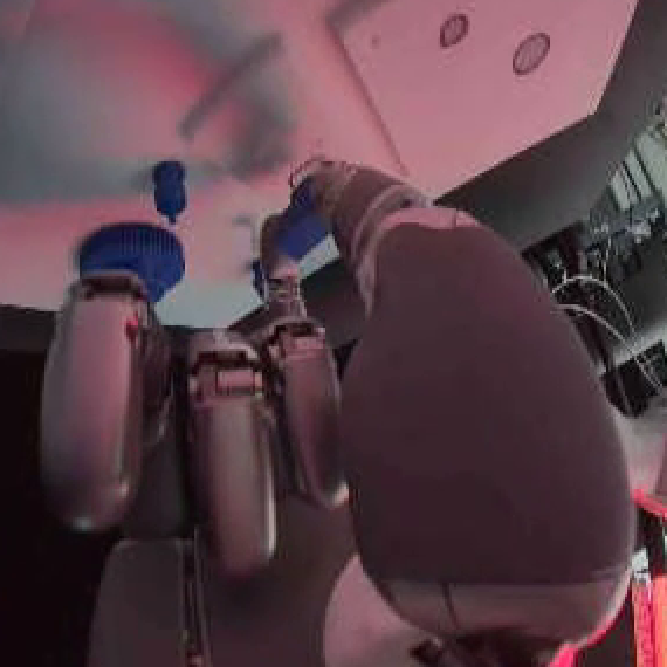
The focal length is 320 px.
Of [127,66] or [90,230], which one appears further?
[90,230]

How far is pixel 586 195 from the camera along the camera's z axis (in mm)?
345

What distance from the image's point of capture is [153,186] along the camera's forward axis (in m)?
0.127

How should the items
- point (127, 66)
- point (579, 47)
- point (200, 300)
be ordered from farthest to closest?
point (200, 300)
point (579, 47)
point (127, 66)

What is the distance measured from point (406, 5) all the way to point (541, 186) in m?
0.279

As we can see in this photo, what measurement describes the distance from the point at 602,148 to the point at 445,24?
29.3cm

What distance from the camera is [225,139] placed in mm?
112

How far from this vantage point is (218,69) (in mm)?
93

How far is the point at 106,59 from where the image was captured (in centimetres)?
7.1

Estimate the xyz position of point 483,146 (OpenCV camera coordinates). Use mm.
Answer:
(97, -97, 176)

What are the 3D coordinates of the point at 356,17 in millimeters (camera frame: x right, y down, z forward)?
(7, -85, 85)

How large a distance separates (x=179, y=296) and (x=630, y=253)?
4.719 feet

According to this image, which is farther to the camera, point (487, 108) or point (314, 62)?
point (487, 108)

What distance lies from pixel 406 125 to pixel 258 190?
78 millimetres

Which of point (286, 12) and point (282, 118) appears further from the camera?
point (282, 118)

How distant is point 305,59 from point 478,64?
0.258 feet

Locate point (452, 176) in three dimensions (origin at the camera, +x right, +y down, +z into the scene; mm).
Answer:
(84, -88, 201)

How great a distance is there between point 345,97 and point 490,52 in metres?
0.068

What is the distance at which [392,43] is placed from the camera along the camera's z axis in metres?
0.095

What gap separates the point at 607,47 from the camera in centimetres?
10.8

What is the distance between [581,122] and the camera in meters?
0.189

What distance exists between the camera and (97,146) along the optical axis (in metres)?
0.096

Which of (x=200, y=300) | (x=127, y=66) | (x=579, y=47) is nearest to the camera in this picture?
(x=127, y=66)
